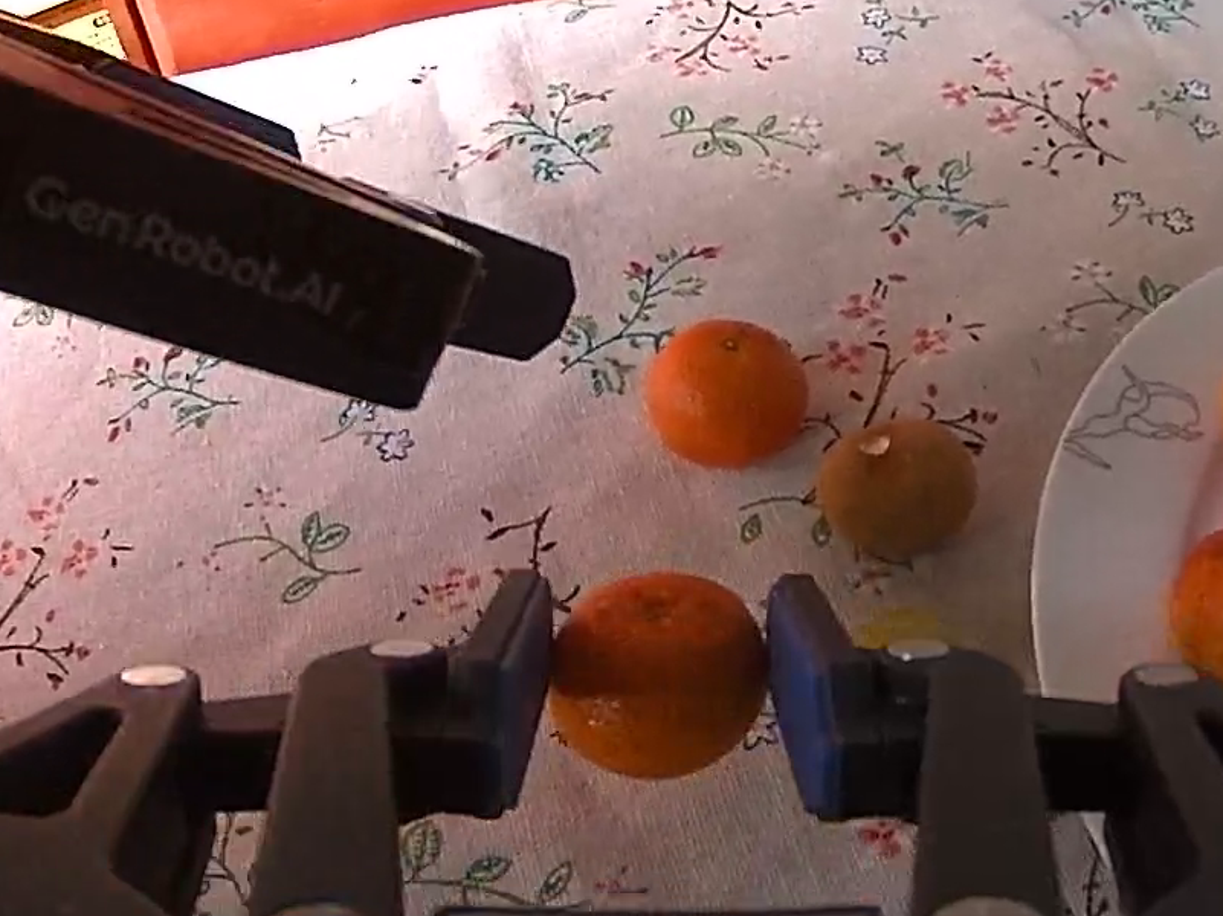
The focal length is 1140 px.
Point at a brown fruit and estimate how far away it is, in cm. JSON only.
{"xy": [893, 487], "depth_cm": 20.8}
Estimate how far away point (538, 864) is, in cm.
18.1
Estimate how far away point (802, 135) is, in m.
0.320
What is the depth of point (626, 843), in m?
0.183
